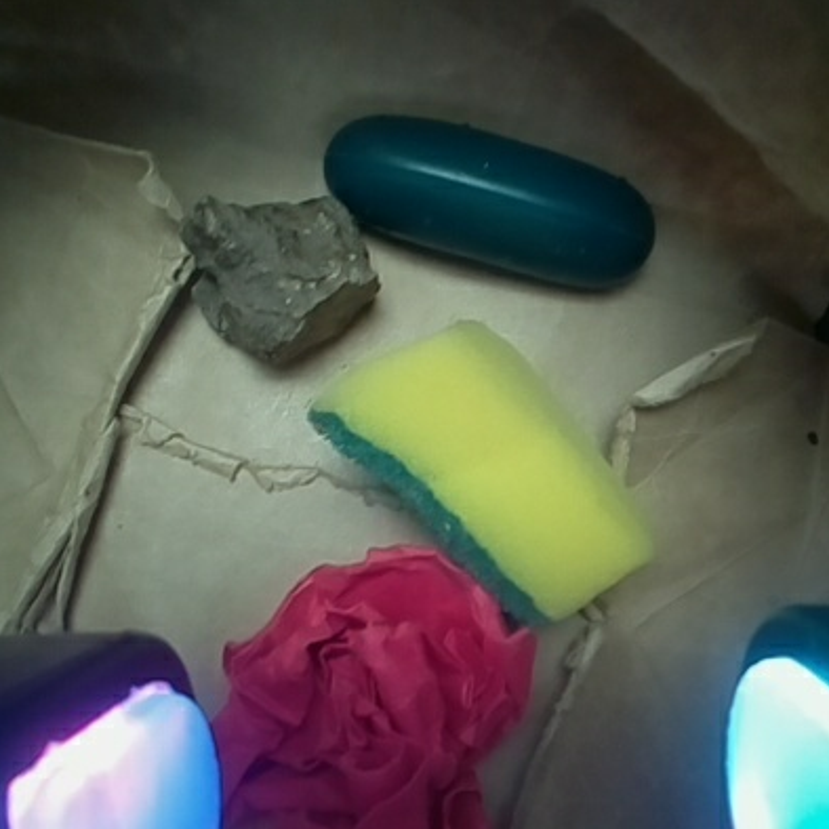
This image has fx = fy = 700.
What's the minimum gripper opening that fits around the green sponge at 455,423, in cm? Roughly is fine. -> 3 centimeters
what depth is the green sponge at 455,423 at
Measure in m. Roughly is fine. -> 0.12 meters
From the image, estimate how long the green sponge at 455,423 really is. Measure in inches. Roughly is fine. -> 2 inches
